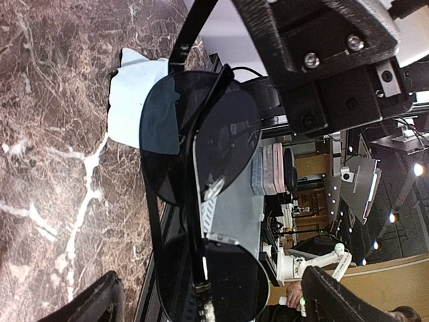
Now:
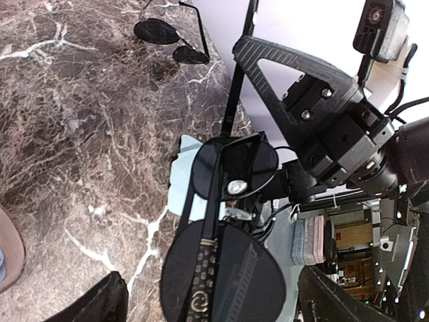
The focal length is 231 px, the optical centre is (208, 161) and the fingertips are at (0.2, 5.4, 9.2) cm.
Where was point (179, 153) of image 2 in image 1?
[120, 68]
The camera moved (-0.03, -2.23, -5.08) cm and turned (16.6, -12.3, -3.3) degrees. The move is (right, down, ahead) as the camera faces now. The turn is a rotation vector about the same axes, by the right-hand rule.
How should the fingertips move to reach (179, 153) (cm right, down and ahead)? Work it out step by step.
Match in image 1: (120, 68)
Lens distortion: too large to triangulate
Depth by eye ~ 29.5 cm
Right of the camera = (x - centre x) * depth / focal length = (179 - 208) * 29.5 / 231 = -3.7 cm
Down from the camera = (y - centre y) * depth / focal length = (153 - 161) * 29.5 / 231 = -1.0 cm
Offset = (right, down, depth) - fingertips = (-3.7, -1.0, 29.5) - (0.2, 5.4, 9.2) = (-3.9, -6.4, 20.3) cm
If I closed now, would that point be between the fingertips? no
